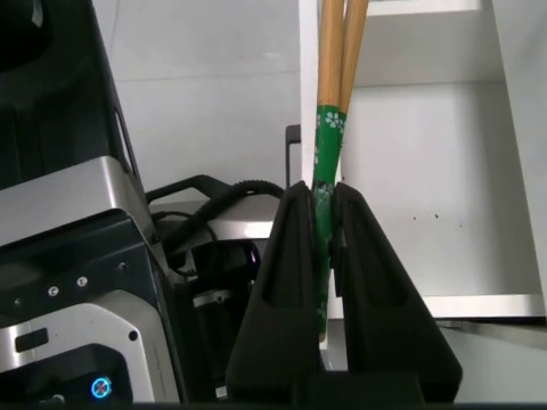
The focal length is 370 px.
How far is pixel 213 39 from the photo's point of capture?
3.406 feet

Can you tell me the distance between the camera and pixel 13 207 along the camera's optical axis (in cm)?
31.8

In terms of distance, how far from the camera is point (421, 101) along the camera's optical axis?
0.494 m

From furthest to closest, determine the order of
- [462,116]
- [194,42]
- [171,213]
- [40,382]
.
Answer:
[194,42] → [171,213] → [462,116] → [40,382]

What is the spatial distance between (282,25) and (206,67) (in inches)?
9.22

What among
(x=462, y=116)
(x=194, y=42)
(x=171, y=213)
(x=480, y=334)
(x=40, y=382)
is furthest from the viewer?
(x=194, y=42)

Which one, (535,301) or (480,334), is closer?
(535,301)

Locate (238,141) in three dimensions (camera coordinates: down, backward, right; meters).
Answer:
(-0.161, -0.952, -0.088)

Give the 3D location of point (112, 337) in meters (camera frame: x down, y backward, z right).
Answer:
(0.100, -0.284, -0.120)

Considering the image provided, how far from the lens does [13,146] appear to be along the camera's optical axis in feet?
1.093

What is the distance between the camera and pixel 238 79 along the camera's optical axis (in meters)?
0.994

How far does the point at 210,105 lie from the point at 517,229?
2.565 ft

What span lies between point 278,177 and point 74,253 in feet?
2.092

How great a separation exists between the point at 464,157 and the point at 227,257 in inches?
16.12

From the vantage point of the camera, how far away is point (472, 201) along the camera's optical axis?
451mm

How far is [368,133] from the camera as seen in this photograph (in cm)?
50.1

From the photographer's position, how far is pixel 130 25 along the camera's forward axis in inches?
43.23

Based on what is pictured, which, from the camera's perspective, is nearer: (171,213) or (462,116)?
(462,116)

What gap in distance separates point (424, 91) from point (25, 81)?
0.457 meters

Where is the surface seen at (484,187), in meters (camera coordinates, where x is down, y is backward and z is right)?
(-0.022, -0.452, 0.266)

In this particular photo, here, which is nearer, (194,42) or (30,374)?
(30,374)

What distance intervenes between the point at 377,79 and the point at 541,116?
0.886 feet

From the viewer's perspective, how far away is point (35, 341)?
29.3 cm
